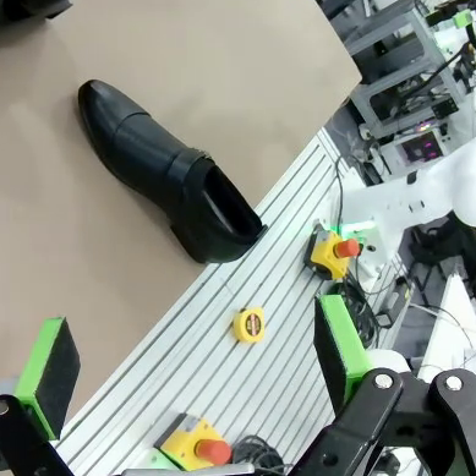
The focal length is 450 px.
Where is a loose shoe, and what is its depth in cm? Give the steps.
Location: (168, 171)
Opposite edges: (83, 84), (245, 254)
Size in pixels = √((245 − 83)² + (254 − 84)²) = 235 px
Actual size ≈ 27.0 cm
Distance from the camera = focal length × actual size / size in pixels = 450 × 27.0 / 235 = 51.7 cm
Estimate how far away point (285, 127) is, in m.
0.751
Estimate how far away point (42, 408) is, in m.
0.106
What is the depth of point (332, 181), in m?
1.030
